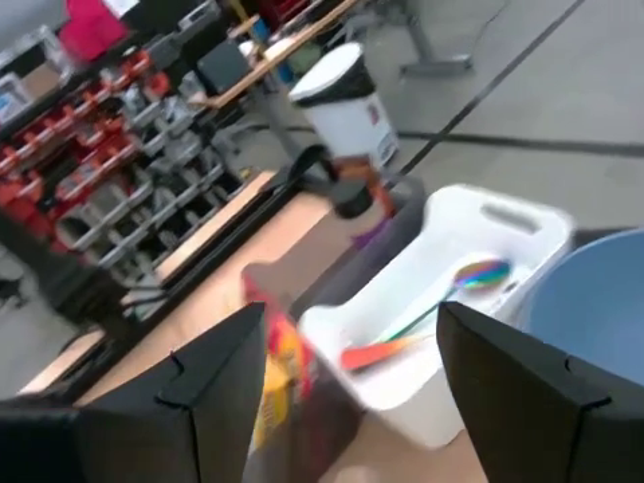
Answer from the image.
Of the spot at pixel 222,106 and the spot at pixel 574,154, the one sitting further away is the spot at pixel 222,106.
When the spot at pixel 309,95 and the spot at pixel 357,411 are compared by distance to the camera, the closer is the spot at pixel 357,411.
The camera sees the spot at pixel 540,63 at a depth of 2.40 m.
